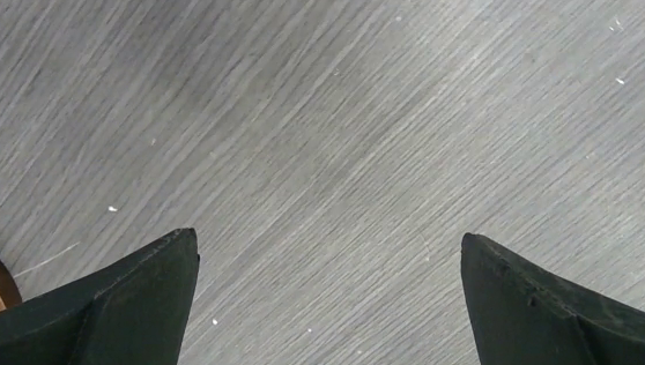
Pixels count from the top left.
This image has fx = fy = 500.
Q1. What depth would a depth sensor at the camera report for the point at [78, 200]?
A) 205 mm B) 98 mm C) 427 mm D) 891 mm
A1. A

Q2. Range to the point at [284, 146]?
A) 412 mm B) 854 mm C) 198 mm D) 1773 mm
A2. C

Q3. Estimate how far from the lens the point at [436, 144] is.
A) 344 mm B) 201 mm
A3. B

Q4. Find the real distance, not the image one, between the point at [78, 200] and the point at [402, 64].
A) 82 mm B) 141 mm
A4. B

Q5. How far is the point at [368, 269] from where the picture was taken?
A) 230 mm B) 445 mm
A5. A

